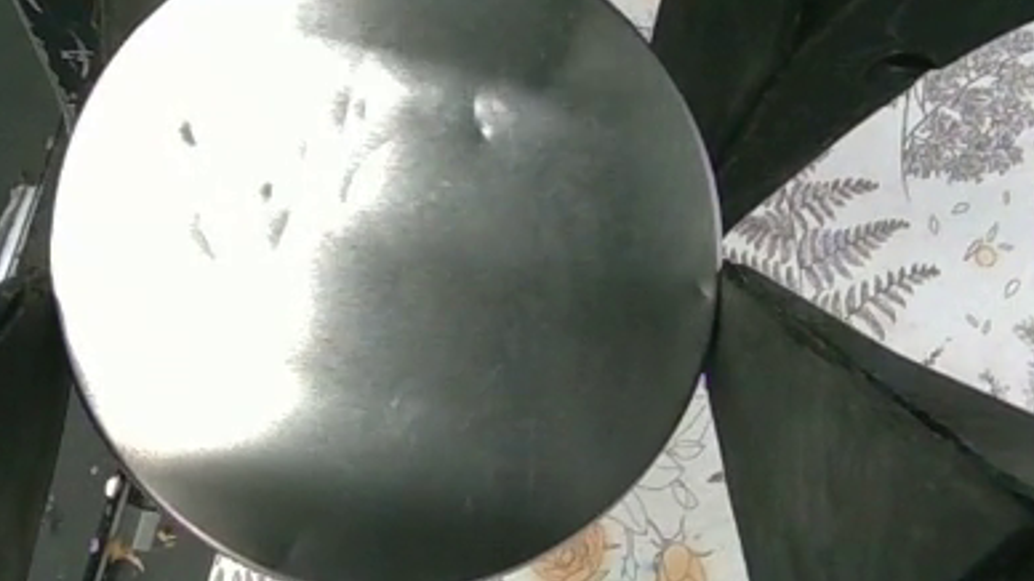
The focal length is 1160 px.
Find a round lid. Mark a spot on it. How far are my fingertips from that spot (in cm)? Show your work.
Where the fingertips would meet: pixel (385, 294), depth ~ 14.9 cm
Round lid: pixel (385, 217), depth ~ 13.9 cm
Forward = object depth - fingertip depth = 13.9 - 14.9 = -1.0 cm
Right of the fingertips ~ 0.0 cm
Down from the fingertips ~ -1.0 cm
Straight-line distance = sqrt(forward**2 + right**2 + down**2) = sqrt((-1.0)**2 + 0.0**2 + (-1.0)**2) = 1.4 cm
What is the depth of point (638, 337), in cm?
13.9
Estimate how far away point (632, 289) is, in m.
0.14
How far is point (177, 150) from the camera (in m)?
0.14
